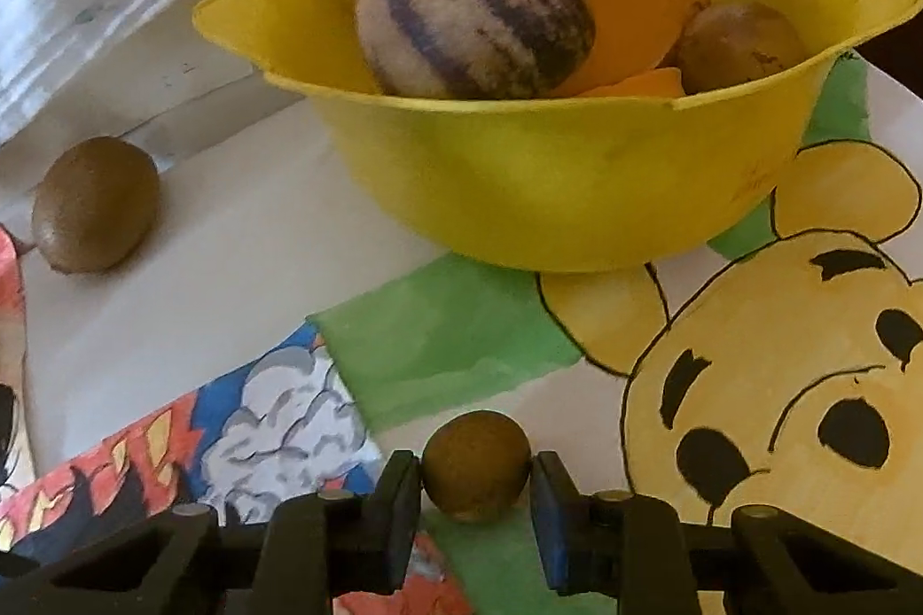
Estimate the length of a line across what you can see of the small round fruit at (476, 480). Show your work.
True span: about 2.5 cm
Endpoints: (476, 411), (476, 522)
Apparent span = 522 - 411 = 111 px
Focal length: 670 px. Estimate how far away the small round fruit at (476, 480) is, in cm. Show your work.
Distance = focal length * true span / apparent span = 670 * 2.5 / 111 = 15.1 cm
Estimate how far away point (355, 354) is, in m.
0.212
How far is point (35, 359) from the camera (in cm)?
23.9
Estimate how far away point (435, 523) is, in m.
0.170
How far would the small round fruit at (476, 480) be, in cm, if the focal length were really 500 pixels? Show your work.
Distance = focal length * true span / apparent span = 500 * 2.5 / 111 = 11.3 cm
